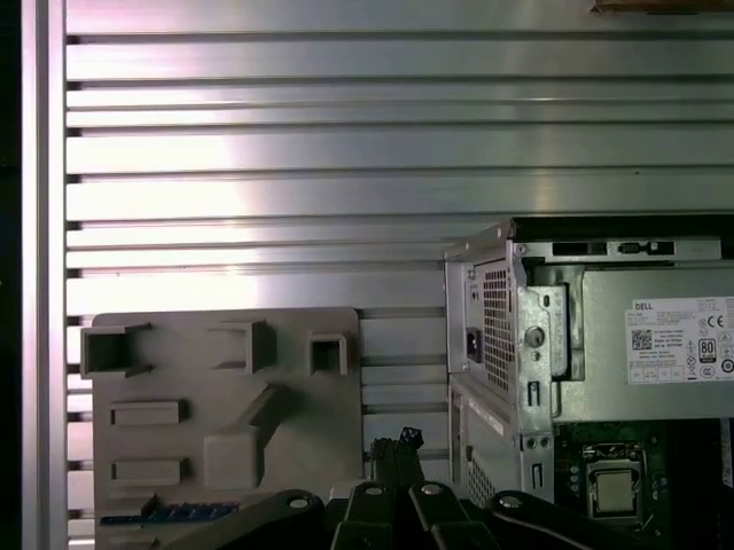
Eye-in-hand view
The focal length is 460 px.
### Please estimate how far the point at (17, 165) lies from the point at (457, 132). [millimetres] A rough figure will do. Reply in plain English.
Straight-line distance, the point at (17, 165) to the point at (457, 132): 381 mm.

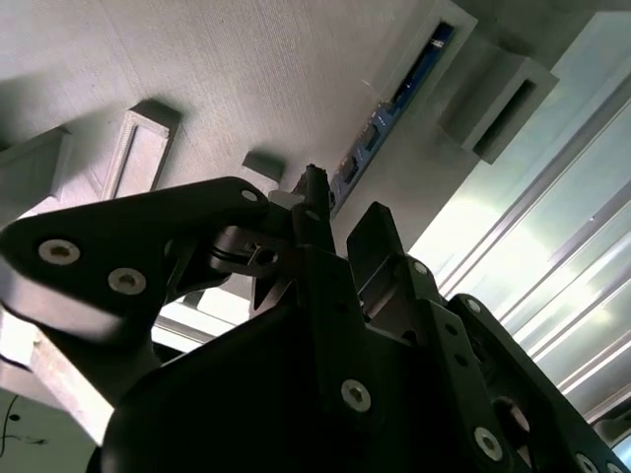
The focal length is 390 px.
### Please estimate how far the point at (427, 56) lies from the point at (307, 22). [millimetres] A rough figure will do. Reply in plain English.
Straight-line distance, the point at (427, 56) to the point at (307, 22): 47 mm.

